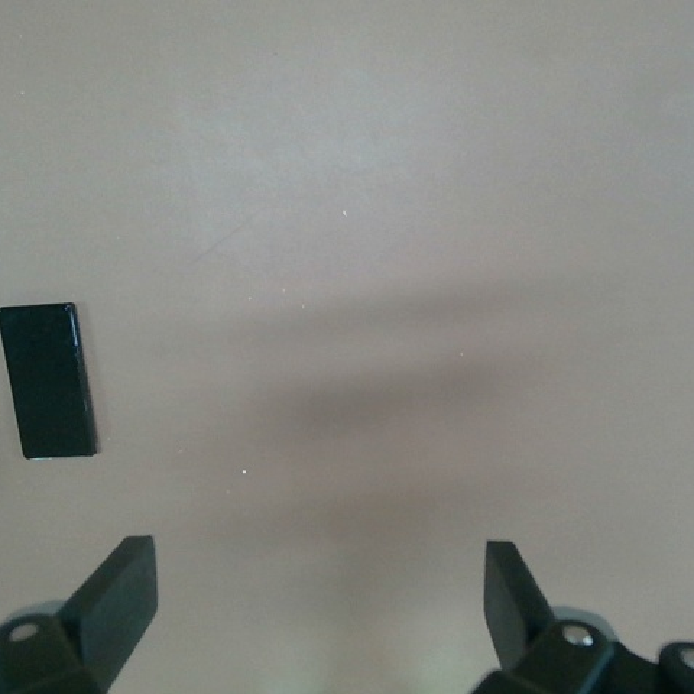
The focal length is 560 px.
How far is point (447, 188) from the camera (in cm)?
53.3
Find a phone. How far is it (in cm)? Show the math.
Pixel: (39, 336)
Opposite edges: (35, 305), (59, 456)
Span in pixels = √((59 - 35)² + (456 - 305)²) = 153 px
Physical span ≈ 15.7 cm
Distance = focal length · physical span / span in pixels = 560 · 15.7 / 153 = 57.5 cm
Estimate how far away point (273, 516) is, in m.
0.599
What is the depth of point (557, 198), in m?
0.539
